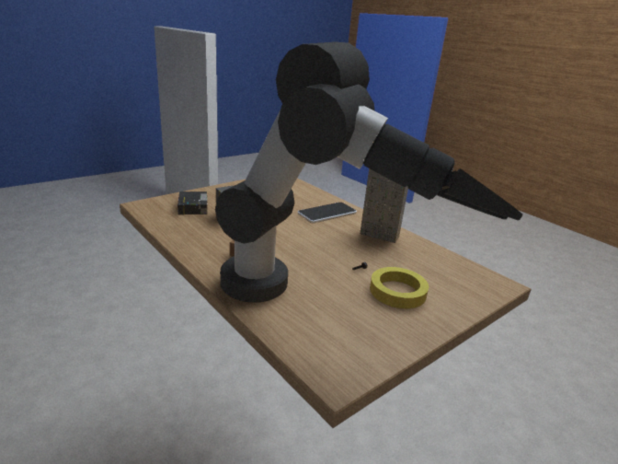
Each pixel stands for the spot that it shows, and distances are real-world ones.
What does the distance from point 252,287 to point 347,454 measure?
106.1cm

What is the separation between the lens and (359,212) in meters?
1.198

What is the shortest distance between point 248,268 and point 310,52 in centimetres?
38.2

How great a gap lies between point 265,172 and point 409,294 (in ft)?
1.139

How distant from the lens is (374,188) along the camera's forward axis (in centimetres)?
101.7

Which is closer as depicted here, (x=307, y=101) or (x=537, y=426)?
(x=307, y=101)

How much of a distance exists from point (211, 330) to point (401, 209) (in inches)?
53.72

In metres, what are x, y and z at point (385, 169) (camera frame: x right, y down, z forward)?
(0.100, -0.081, 0.585)

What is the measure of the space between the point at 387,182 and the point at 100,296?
182.3 cm

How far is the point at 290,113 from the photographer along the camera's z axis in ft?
1.877

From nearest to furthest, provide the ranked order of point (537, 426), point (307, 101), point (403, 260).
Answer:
1. point (307, 101)
2. point (403, 260)
3. point (537, 426)

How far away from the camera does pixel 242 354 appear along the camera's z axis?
6.408 ft

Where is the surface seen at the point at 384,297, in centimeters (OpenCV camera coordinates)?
(13.8, 12.0, 81.8)

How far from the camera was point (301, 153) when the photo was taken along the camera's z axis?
0.586 meters

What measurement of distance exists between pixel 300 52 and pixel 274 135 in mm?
131

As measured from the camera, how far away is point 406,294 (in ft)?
2.673

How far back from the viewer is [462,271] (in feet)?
3.135

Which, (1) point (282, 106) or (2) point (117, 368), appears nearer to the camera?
(1) point (282, 106)

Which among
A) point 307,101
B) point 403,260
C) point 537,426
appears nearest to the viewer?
point 307,101

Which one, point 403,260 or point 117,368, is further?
point 117,368

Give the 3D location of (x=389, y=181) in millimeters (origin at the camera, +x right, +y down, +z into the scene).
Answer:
(178, -112, 997)

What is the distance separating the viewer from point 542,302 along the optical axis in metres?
2.540

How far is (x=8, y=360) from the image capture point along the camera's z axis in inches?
70.73
